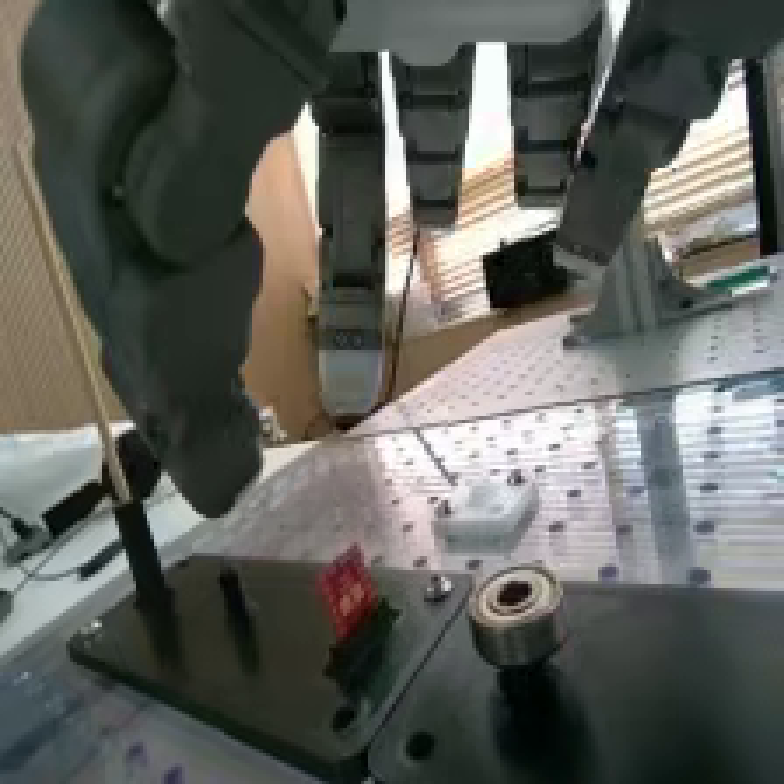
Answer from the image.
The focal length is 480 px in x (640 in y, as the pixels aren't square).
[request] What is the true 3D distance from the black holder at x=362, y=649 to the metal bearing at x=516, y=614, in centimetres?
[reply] approx. 5.6 cm
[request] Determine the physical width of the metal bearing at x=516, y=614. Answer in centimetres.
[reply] approx. 2.0 cm
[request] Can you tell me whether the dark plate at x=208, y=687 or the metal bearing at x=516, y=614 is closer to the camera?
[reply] the metal bearing
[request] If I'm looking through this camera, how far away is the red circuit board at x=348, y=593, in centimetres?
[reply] approx. 15.2 cm
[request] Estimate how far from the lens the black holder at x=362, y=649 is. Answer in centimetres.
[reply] approx. 14.7 cm
